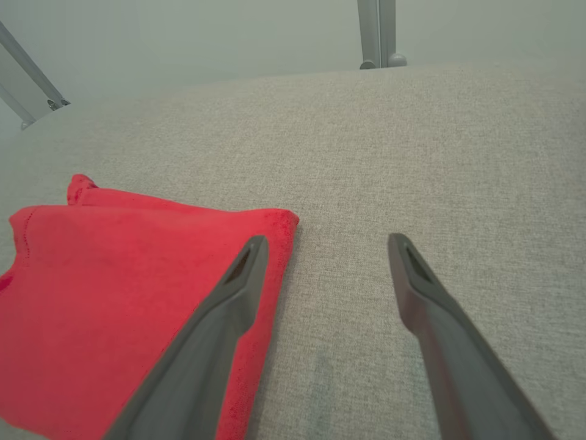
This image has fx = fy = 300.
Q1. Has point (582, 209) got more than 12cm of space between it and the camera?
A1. Yes.

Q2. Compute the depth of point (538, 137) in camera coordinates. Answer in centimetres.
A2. 21.2cm.

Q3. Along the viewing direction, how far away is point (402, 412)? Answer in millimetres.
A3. 141mm.

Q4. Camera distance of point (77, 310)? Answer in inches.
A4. 7.8in.

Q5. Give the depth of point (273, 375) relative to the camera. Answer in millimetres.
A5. 165mm.

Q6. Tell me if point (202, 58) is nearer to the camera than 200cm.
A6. Yes.

